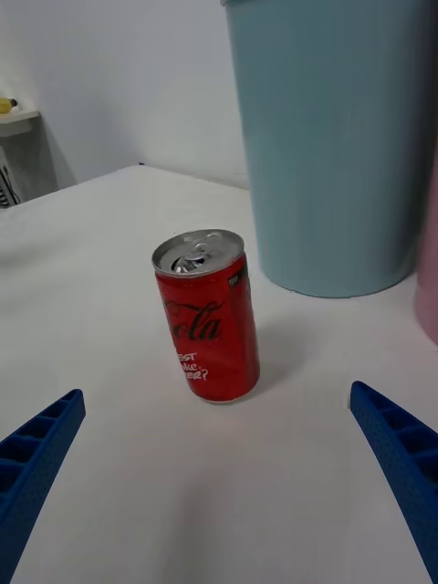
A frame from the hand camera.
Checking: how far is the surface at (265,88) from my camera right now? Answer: around 240 millimetres
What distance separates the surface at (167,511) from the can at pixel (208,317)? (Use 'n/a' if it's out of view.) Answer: around 104 millimetres
